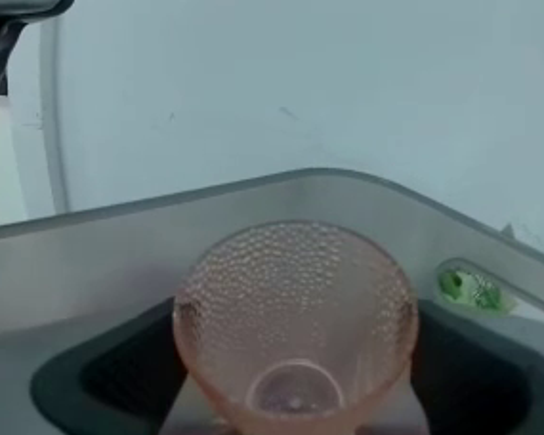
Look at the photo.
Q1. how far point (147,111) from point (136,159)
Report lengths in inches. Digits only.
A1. 4.5

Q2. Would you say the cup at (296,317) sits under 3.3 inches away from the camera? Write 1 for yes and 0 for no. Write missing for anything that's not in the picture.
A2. 0

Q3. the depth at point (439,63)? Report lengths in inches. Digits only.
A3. 18.2

